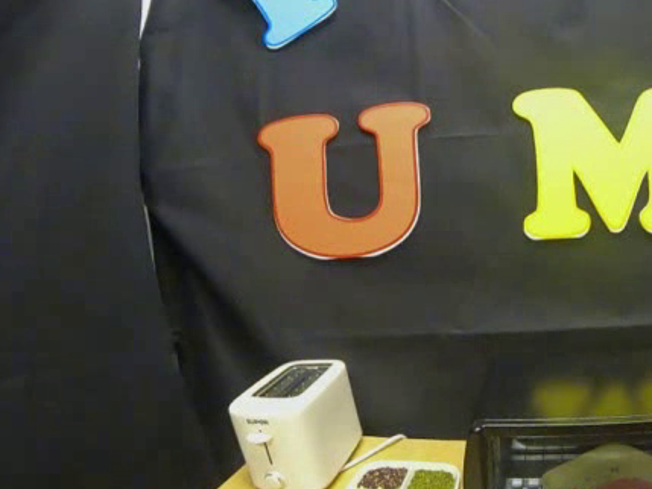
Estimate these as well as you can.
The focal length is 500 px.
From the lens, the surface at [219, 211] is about 0.87m away.
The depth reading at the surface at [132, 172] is 0.83m.
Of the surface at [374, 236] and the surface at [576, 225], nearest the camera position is the surface at [576, 225].
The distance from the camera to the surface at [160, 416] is 0.81m.
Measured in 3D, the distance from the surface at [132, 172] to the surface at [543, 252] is 0.73m.
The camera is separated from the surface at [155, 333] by 0.83m.
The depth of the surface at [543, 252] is 0.73m.
